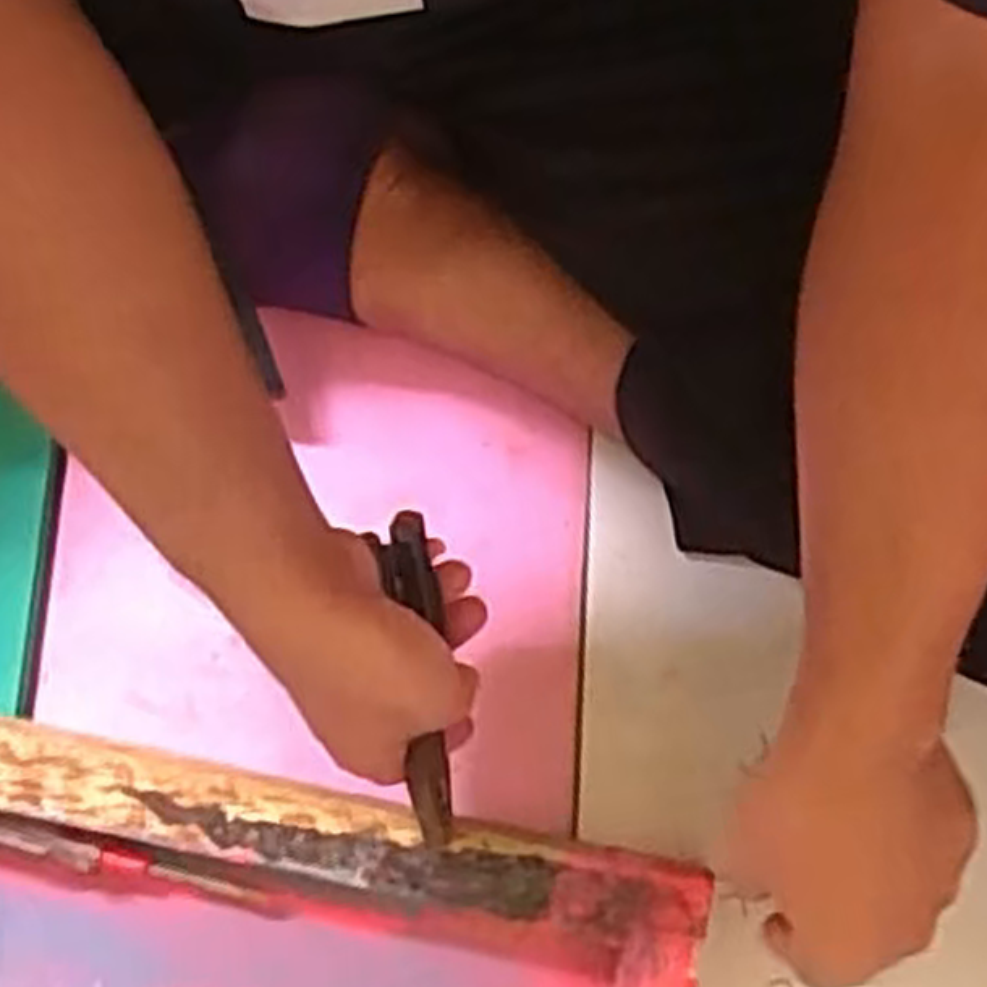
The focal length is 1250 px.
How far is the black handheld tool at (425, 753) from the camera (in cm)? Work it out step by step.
Edge pixels: (396, 515), (447, 843)
Physical size across the line of sight ≈ 14.7 cm
Apparent size = √((447 - 396)² + (843 - 515)²) = 332 px
Depth = focal length · physical size / apparent size = 1250 · 14.7 / 332 = 55.3 cm
